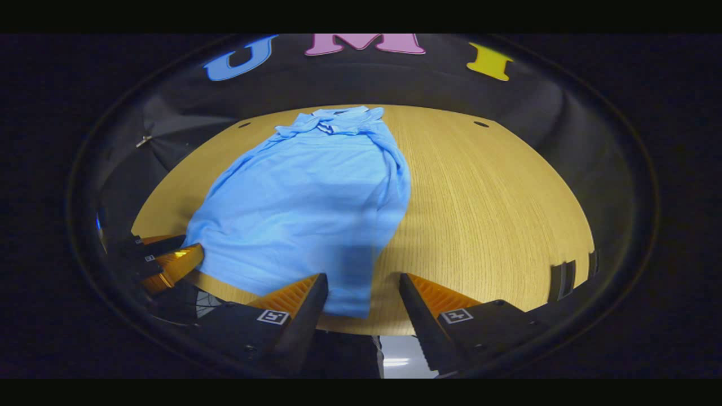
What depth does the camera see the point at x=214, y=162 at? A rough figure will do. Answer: 0.34 metres
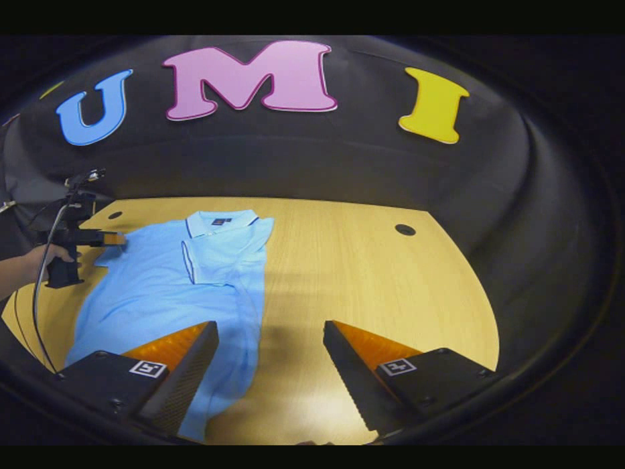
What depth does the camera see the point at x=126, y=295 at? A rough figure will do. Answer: 0.26 metres
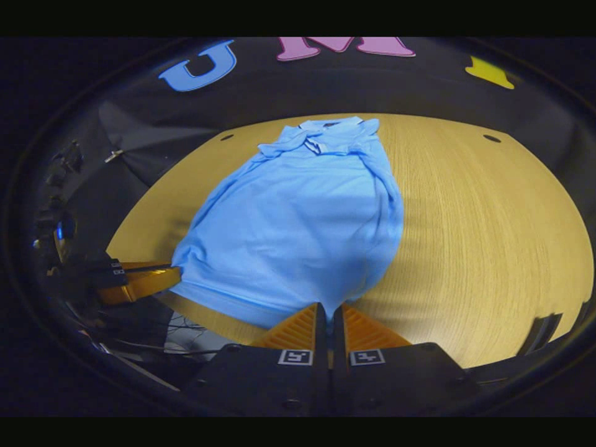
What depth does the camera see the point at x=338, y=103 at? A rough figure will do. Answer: 0.55 metres
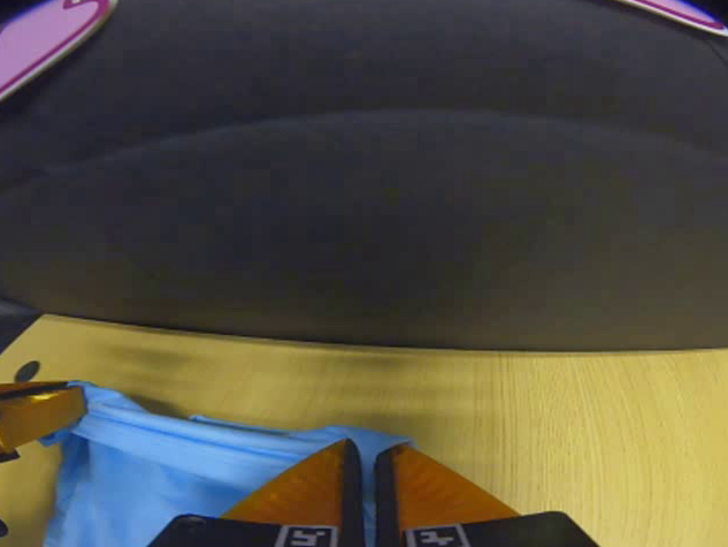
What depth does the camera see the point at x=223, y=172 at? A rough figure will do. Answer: 0.18 metres
